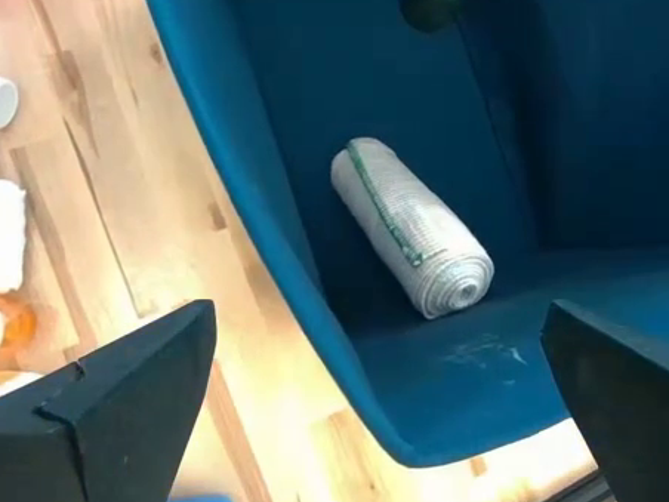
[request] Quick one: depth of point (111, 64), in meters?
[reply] That's 0.392 m.
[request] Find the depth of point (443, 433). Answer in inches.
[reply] Roughly 6.2 in from the viewpoint.
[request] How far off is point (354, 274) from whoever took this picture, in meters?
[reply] The camera is 0.400 m from point (354, 274).
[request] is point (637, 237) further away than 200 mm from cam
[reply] yes
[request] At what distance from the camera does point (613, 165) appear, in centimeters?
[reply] It's about 35.1 cm away.
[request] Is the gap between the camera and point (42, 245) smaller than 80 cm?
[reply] yes
